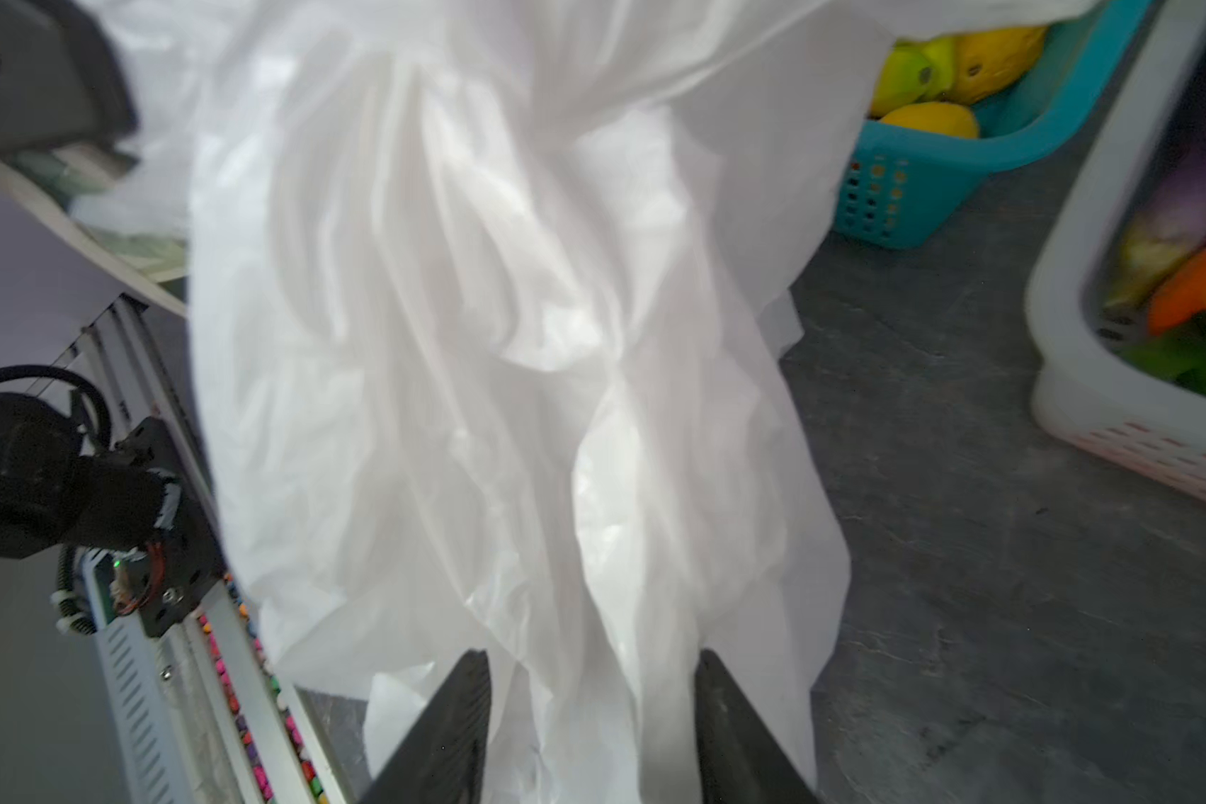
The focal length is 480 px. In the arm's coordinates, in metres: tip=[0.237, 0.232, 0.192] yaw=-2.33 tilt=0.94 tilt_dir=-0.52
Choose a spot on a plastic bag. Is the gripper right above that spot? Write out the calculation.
Plastic bag: pixel (501, 203)
Where the gripper would land: (687, 652)
Gap right in the image ≈ 0.011 m, after correcting for the viewing angle (in raw pixels, the point is left of the landing spot)
Gap up in the image ≈ 0.052 m
Image right, in the arm's axes = (cos(yaw), sin(yaw)) = (cos(-2.33), sin(-2.33)) = (-0.688, -0.725)
Image up, in the arm's axes = (-sin(yaw), cos(yaw)) = (0.725, -0.688)
Move = gap right · image right + gap up · image up = 0.011 · (-0.688, -0.725) + 0.052 · (0.725, -0.688) = (0.030, -0.044) m
New position = tip + move = (0.237, 0.232) + (0.030, -0.044) = (0.267, 0.188) m
Distance to move = √(0.030² + (-0.044)²) = 0.053 m
Lined up (within 0.02 m)? 0.053 ≥ 0.02, so no
